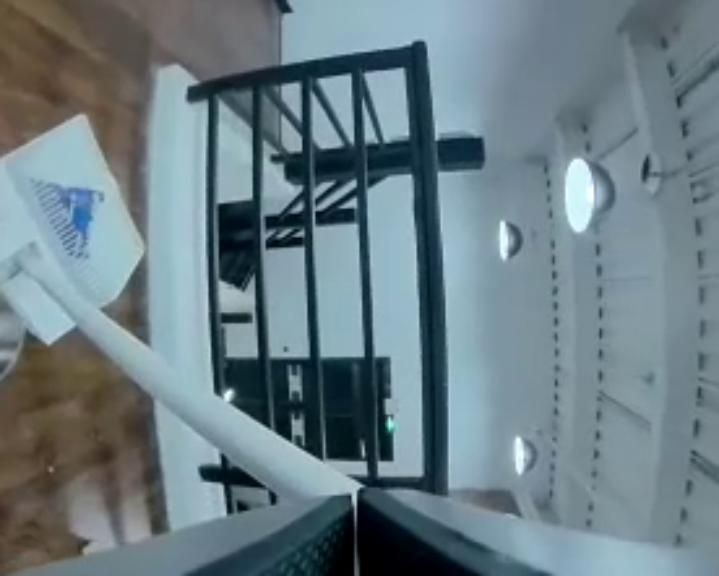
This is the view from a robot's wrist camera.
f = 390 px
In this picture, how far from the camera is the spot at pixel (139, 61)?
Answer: 114 centimetres
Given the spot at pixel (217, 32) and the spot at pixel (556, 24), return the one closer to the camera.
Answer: the spot at pixel (217, 32)
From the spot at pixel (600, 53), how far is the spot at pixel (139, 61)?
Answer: 305 centimetres
